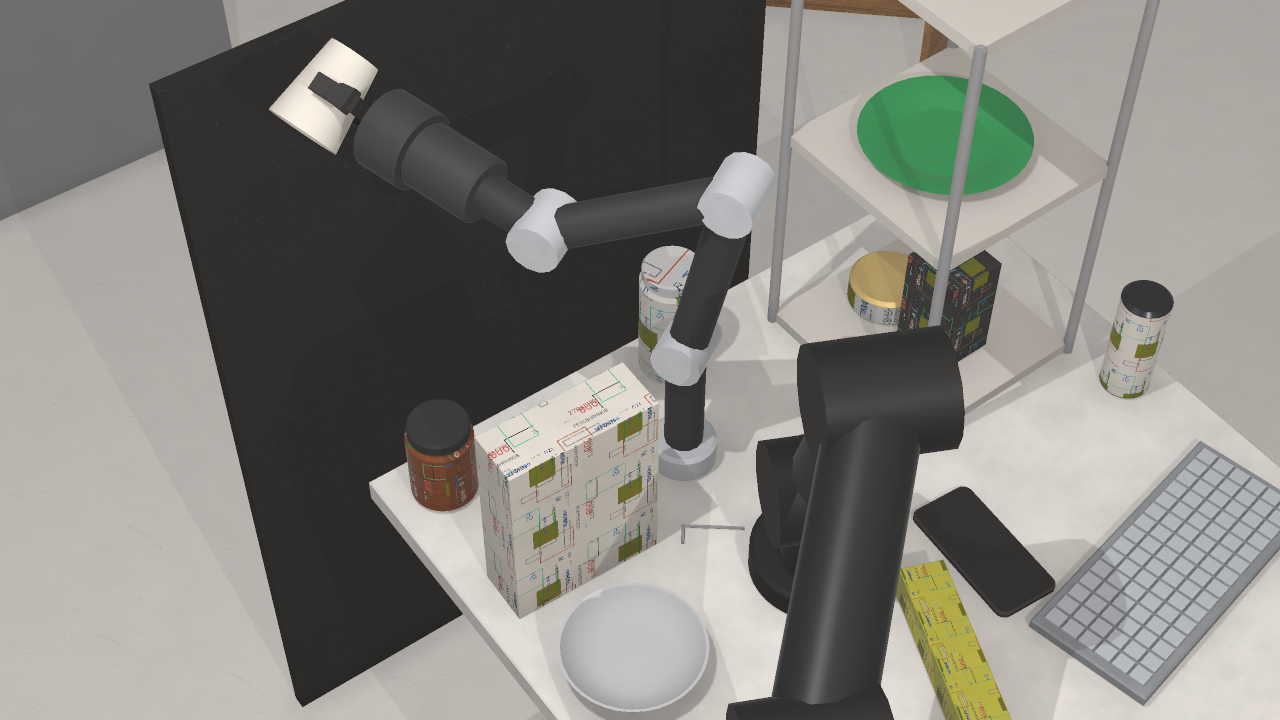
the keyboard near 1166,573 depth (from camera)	1.94 meters
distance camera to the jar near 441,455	1.94 meters
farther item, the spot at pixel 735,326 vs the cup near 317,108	the spot at pixel 735,326
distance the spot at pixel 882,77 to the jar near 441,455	2.05 meters
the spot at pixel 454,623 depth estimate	2.97 meters
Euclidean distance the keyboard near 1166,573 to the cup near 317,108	0.93 meters
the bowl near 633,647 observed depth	1.90 meters
